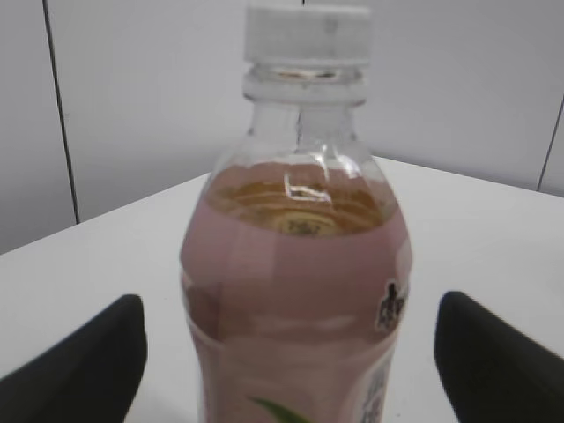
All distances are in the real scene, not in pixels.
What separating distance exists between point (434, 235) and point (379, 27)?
353 mm

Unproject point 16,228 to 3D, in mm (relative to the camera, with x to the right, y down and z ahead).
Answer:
(-300, 36, 495)

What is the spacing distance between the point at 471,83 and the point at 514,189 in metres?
0.160

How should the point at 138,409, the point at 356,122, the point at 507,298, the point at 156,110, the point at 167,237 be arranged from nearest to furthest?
the point at 138,409, the point at 507,298, the point at 167,237, the point at 156,110, the point at 356,122

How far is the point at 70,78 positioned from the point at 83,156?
93 mm

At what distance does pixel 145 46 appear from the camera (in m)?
0.564

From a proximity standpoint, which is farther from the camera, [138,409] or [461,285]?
[461,285]

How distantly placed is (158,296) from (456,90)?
50.5cm

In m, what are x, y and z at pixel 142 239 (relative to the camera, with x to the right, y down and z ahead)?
(-0.143, 0.043, 0.446)

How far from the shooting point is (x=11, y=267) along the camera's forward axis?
15.47 inches

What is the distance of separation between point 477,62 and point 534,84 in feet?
0.257

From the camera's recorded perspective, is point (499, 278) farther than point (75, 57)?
No

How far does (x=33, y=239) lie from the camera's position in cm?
51.4

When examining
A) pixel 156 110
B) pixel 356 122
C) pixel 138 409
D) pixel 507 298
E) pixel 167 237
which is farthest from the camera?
pixel 356 122

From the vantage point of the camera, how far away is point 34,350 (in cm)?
29.7

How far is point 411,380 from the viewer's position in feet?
0.917

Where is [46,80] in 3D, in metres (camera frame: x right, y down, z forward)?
(-0.258, -0.128, 0.480)

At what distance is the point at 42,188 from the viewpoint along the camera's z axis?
509 mm

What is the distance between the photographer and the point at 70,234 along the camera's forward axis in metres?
0.452

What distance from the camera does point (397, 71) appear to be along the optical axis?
66.4cm

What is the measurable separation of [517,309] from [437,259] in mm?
84

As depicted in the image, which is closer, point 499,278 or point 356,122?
point 499,278

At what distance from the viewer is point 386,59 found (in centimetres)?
66.6
